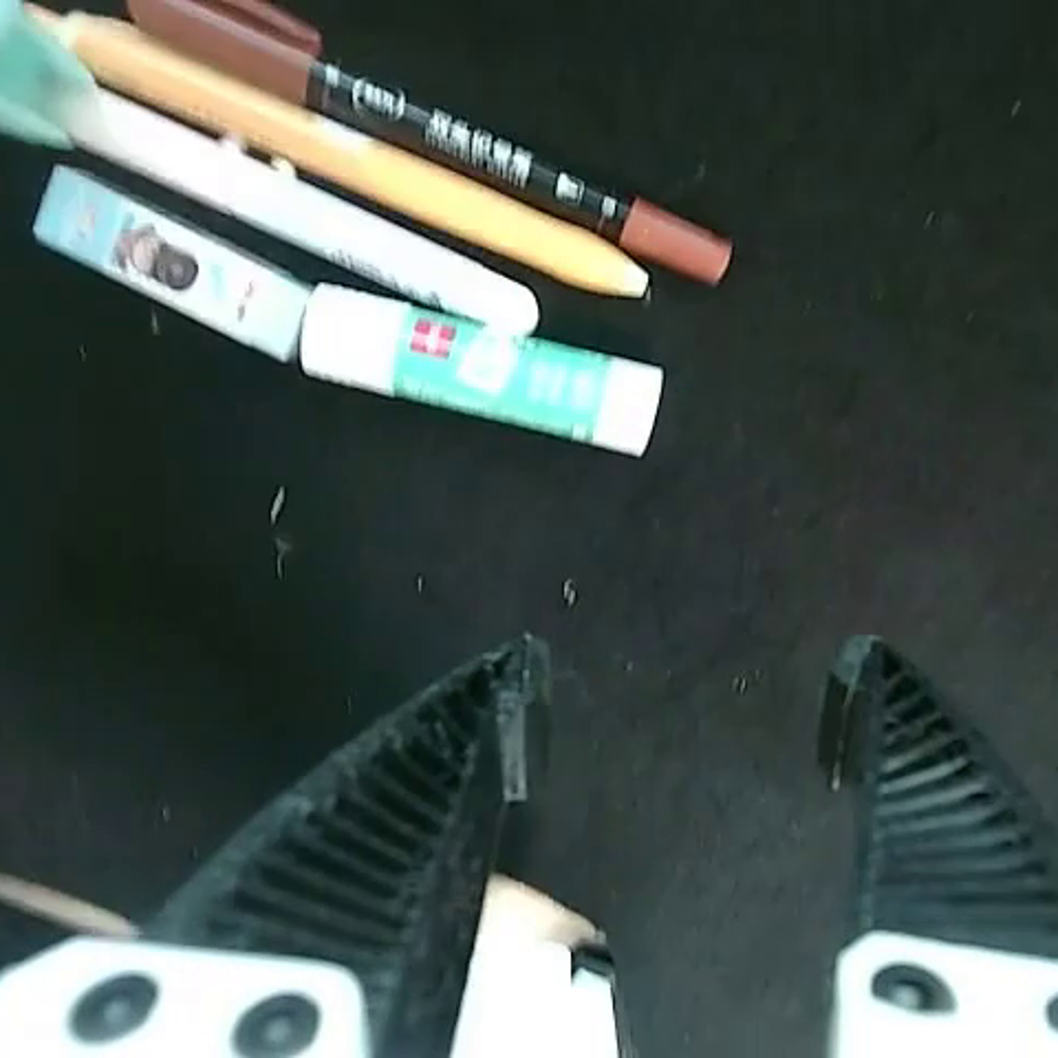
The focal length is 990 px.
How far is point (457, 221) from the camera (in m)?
0.23
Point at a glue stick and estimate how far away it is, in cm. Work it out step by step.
Position in the image: (481, 366)
Endpoints: (303, 326), (656, 414)
Size in the image = √((656 − 303)² + (414 − 326)²) = 364 px
True size ≈ 8.3 cm
Distance from the camera = focal length × true size / size in the image = 990 × 8.3 / 364 = 22.6 cm
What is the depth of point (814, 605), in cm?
26.0
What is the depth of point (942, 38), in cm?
23.3
